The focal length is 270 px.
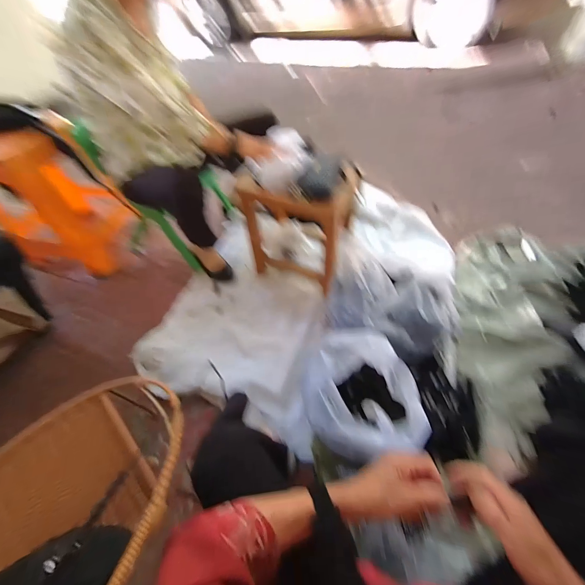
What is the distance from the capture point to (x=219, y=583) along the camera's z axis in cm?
26.2

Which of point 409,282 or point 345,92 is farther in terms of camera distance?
point 345,92

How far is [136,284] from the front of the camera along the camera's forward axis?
3.594 ft

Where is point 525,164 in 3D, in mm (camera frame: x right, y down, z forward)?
(1092, -600, 1287)

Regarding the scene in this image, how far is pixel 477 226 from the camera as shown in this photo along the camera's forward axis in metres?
1.119

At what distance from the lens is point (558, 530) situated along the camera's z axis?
1.659 feet

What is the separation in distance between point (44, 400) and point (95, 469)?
21.97 inches

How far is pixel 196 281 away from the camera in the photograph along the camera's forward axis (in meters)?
1.050

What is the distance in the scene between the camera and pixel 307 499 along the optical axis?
0.329 metres

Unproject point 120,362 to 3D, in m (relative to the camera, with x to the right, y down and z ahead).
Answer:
(-0.652, 0.266, 1.037)

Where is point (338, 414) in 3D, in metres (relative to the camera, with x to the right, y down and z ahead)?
(0.106, 0.277, 0.625)

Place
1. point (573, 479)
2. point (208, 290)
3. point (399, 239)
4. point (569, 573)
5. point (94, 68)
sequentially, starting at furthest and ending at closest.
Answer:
point (399, 239), point (208, 290), point (94, 68), point (573, 479), point (569, 573)

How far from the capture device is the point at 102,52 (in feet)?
1.952

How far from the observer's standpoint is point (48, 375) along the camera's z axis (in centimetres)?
89.6

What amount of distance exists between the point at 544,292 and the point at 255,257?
999 mm

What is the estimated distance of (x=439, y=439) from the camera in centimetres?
66.9

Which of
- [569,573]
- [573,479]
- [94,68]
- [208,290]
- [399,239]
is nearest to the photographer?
[569,573]

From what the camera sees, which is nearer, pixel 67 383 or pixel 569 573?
pixel 569 573

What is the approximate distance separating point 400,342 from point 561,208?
1006 mm

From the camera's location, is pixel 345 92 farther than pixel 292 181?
Yes

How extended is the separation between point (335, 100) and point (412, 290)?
195.4cm

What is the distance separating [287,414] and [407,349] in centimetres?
39.2

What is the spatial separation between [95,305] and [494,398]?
52.28 inches
